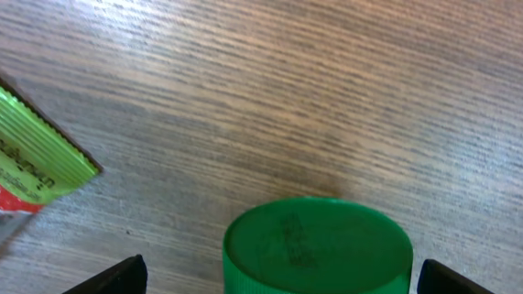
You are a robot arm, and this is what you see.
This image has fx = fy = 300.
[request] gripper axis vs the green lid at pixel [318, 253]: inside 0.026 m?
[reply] yes
